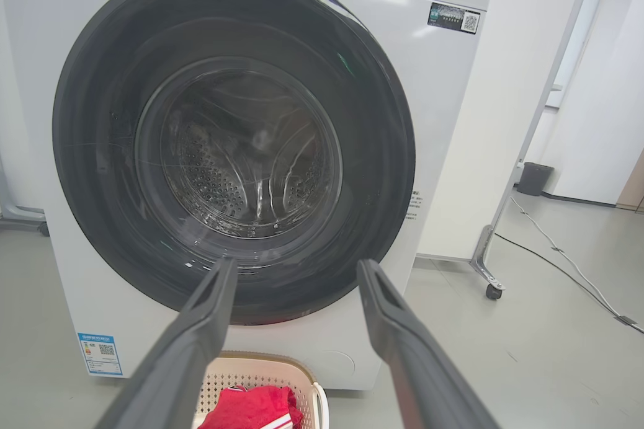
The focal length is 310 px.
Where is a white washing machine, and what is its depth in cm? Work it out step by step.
Position in the image: (240, 119)
Edges: (44, 194), (432, 194)
Size in pixels = 432 - 44 = 388 px
Actual size ≈ 55.0 cm
Depth = focal length · actual size / size in pixels = 310 · 55.0 / 388 = 43.9 cm
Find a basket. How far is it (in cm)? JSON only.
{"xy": [245, 369], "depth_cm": 51.9}
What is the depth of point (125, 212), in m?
0.419
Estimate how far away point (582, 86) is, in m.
2.205
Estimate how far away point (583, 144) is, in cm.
223.2
